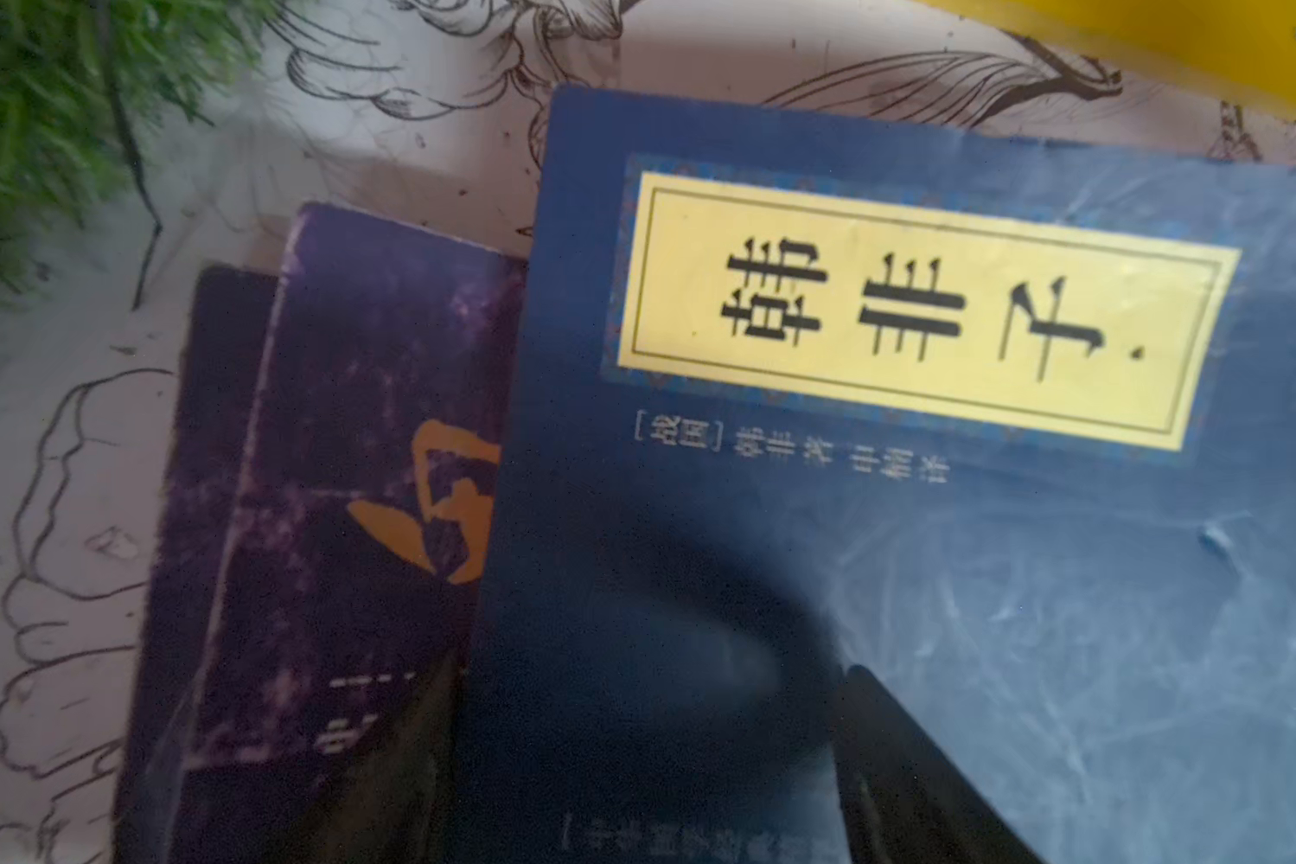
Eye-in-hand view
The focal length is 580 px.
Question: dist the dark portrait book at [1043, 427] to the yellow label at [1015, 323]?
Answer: 15 mm

